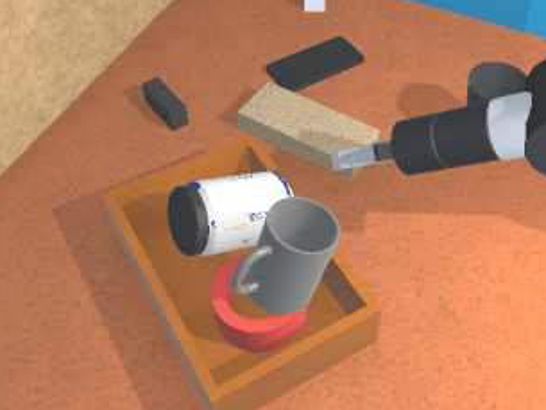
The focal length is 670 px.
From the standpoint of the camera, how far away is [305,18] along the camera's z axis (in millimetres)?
1157

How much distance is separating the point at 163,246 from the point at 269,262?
0.226 m

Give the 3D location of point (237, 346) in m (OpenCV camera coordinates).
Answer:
(-0.039, 0.160, 0.771)

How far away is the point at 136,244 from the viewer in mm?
780

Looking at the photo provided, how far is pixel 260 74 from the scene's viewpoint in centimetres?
106.9

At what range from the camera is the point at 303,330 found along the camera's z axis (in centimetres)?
78.4

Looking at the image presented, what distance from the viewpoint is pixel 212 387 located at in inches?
26.38

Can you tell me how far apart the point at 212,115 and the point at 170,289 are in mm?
301

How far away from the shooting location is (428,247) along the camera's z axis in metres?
0.852

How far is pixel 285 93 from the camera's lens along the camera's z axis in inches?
38.89

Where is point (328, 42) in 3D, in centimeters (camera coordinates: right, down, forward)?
(9.2, -26.9, 110.3)

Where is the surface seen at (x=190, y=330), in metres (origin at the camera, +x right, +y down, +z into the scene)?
(-0.093, 0.144, 0.791)

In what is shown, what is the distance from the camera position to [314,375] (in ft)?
2.452

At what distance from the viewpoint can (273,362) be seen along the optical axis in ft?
2.241
